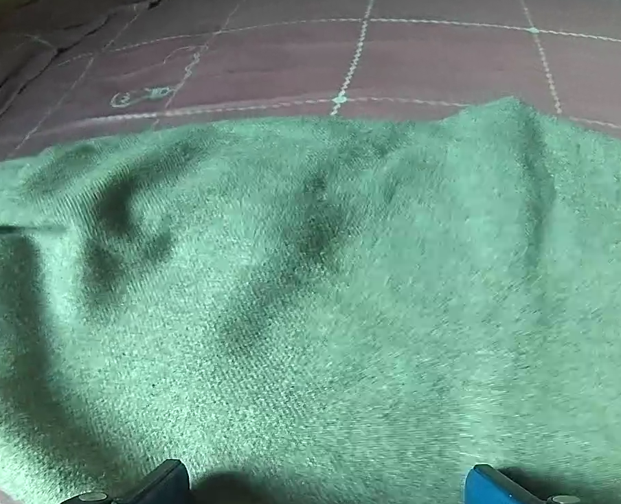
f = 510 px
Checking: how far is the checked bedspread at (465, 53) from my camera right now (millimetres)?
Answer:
approximately 388 millimetres
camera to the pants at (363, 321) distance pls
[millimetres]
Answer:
approximately 195 millimetres
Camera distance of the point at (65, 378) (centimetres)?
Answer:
approximately 19.1 centimetres
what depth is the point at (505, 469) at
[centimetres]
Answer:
approximately 14.4 centimetres
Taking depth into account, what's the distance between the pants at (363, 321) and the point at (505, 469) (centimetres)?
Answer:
approximately 7.8 centimetres
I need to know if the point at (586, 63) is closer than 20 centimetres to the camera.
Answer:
no
